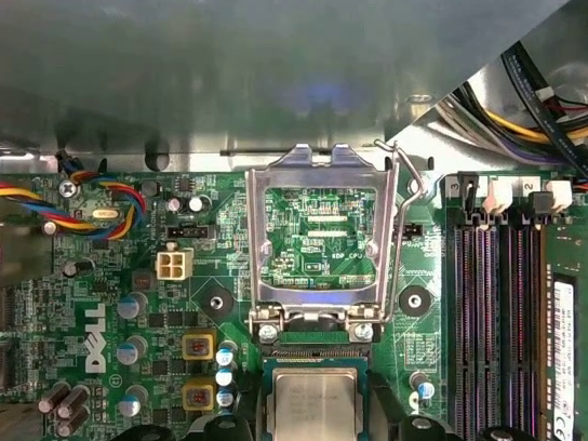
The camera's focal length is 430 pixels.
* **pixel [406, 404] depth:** 16.4 cm
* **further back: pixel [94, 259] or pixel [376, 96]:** Pixel [94, 259]
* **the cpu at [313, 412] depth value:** 14.6 cm
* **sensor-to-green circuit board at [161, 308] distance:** 16.2 cm
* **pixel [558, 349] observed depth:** 14.6 cm
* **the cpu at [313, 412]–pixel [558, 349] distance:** 8.6 cm
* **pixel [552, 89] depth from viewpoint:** 17.6 cm
